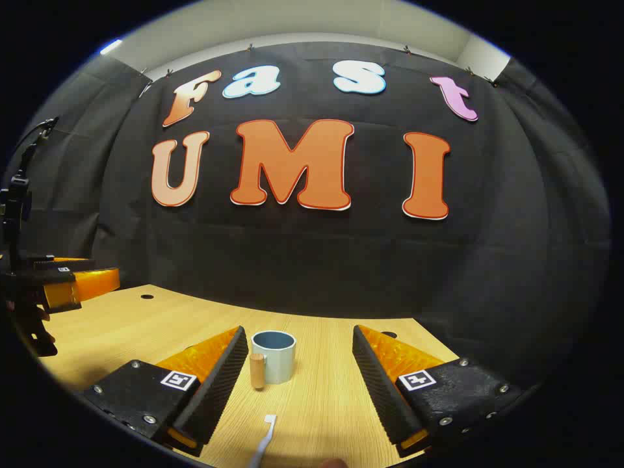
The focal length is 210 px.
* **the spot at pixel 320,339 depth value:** 18 in
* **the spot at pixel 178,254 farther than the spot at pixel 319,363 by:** 12 in
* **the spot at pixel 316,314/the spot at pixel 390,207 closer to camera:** the spot at pixel 390,207
